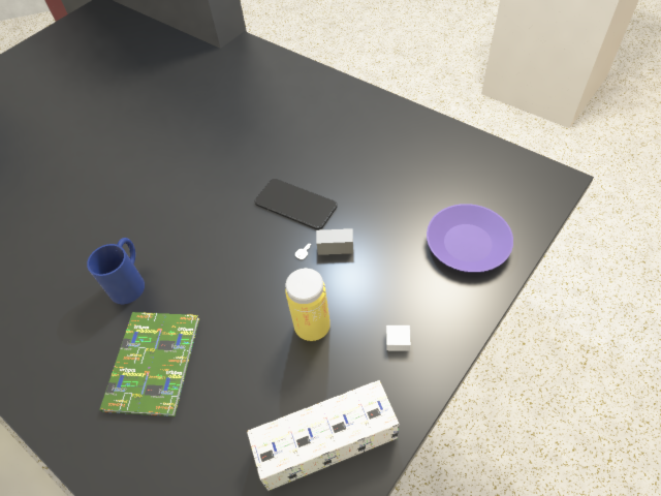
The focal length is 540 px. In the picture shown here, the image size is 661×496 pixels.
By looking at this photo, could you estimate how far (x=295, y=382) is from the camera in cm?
87.1

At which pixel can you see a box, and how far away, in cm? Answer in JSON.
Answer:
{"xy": [322, 435], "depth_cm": 75.2}

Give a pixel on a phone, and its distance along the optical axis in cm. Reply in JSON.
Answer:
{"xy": [296, 204], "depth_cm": 108.3}

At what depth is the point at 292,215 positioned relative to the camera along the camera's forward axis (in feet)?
3.497

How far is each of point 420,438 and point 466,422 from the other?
1.024 m

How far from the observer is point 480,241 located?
3.299ft

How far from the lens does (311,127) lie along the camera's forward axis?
1.225m

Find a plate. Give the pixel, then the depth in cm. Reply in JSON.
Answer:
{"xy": [470, 238], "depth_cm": 101.1}

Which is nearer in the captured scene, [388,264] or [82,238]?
[388,264]

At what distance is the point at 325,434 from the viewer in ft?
2.469

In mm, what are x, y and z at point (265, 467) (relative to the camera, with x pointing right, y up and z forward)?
(-88, -298, 732)

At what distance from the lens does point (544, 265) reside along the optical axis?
2.073 metres

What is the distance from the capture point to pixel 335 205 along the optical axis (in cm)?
107.5

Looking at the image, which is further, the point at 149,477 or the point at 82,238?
the point at 82,238

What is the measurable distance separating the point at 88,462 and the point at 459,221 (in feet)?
2.466

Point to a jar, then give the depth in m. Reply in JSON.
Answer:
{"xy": [308, 304], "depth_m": 0.814}

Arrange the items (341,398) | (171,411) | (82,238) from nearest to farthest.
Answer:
(341,398) → (171,411) → (82,238)

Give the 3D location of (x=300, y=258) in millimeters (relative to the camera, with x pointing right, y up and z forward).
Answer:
(-57, -20, 1010)

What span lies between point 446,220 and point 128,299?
60.7 cm

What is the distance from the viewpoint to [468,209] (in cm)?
103.3

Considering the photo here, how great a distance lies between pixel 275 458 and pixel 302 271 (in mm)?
270
